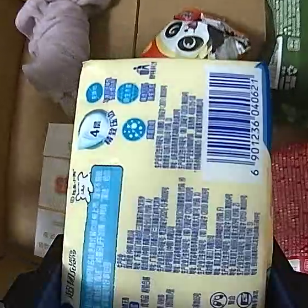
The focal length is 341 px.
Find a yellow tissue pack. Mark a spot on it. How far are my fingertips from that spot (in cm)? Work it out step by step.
Where the fingertips would meet: at (165, 247), depth ≈ 12.9 cm
Yellow tissue pack: at (167, 210), depth ≈ 9.5 cm
Forward = object depth − fingertip depth = 9.5 − 12.9 = -3.4 cm
Right of the fingertips ≈ 0.0 cm
Down from the fingertips ≈ -2.1 cm
Straight-line distance = √(forward² + right² + down²) = √((-3.4)² + 0.0² + (-2.1)²) = 4.0 cm
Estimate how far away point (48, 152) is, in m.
0.250
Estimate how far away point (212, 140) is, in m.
0.098
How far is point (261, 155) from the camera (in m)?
0.096
